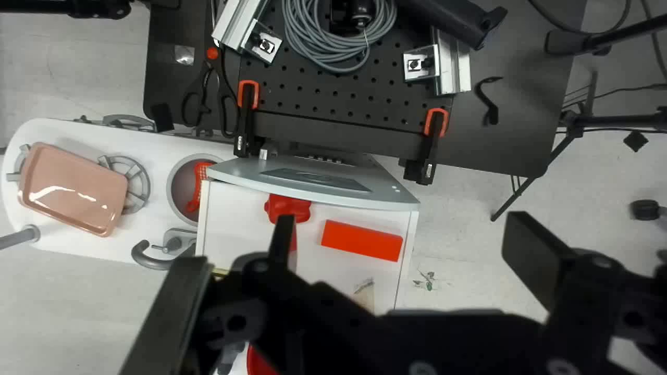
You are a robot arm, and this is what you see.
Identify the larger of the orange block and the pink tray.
The pink tray.
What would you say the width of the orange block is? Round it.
Roughly 3 cm.
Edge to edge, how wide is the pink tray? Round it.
Roughly 15 cm.
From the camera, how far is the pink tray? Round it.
Roughly 81 cm.
